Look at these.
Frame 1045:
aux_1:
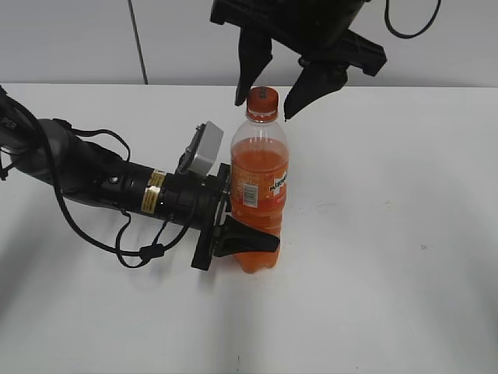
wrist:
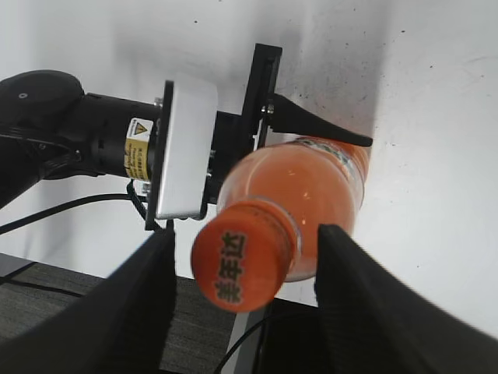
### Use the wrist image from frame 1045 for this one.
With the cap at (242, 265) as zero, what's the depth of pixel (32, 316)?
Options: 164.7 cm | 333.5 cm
164.7 cm

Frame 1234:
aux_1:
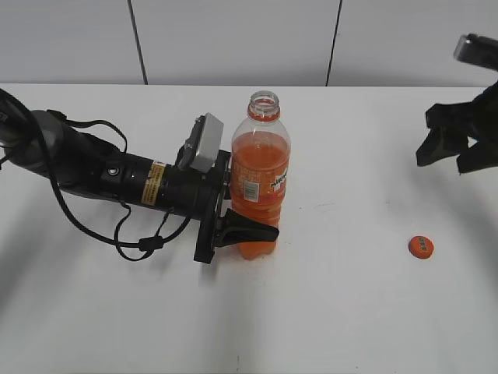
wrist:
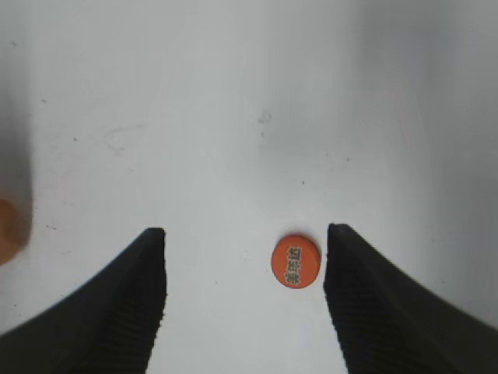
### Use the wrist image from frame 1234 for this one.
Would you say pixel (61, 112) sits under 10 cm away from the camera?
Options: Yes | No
No

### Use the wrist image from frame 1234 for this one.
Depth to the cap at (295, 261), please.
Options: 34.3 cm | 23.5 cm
23.5 cm

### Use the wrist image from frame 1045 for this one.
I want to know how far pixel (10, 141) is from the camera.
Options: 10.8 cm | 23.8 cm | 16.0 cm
23.8 cm

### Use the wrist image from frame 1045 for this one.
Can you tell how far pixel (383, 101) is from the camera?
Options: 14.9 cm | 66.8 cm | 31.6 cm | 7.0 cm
31.6 cm

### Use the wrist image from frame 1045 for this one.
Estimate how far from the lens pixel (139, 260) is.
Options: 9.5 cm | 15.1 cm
9.5 cm

